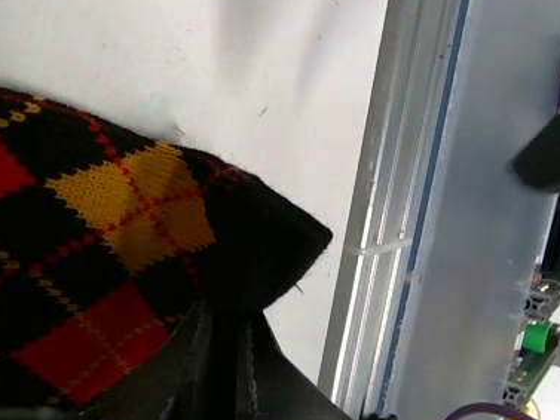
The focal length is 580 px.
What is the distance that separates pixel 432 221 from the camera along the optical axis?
1.137 feet

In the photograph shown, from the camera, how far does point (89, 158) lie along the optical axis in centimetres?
12.7

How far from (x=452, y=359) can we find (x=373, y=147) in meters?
0.27

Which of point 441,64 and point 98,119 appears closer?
point 98,119

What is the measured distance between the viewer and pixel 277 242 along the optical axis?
140 mm

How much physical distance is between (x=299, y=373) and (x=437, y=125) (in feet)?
0.83

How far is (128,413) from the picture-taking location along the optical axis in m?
0.08

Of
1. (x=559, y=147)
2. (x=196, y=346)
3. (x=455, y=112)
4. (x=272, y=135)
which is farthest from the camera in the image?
(x=455, y=112)

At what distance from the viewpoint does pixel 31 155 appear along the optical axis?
11.5cm

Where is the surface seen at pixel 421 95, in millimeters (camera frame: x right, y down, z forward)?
(70, -57, 297)

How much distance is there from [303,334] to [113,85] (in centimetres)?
14.8

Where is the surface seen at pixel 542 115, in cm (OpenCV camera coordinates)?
(23.9, -8.6, 54.5)

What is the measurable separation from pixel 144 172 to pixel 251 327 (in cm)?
4.7

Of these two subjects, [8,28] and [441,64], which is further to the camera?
[441,64]

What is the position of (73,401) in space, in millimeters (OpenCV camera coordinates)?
(-50, 46, 136)

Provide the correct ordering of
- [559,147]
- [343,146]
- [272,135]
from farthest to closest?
[343,146] > [272,135] > [559,147]

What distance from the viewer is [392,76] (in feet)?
0.88

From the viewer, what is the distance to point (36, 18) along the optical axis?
4.72 inches

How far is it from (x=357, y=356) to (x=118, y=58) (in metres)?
0.21

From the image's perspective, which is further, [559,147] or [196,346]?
[559,147]

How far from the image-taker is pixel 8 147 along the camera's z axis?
110 mm

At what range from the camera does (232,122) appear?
0.18 m

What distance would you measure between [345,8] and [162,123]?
0.333 ft
